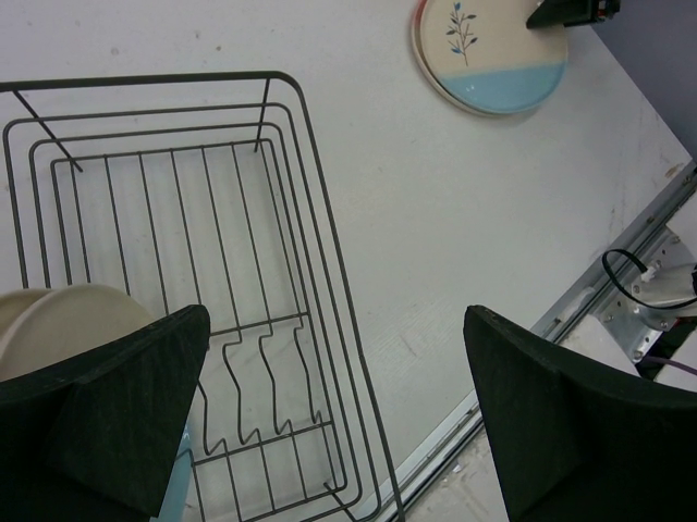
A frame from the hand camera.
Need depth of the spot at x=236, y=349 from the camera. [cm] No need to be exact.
41 centimetres

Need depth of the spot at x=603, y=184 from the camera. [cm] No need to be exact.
60 centimetres

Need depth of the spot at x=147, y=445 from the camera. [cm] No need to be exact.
11 centimetres

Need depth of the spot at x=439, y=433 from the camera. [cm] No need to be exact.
46 centimetres

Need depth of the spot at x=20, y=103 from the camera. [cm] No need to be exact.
41 centimetres

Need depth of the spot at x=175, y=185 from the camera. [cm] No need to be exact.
43 centimetres

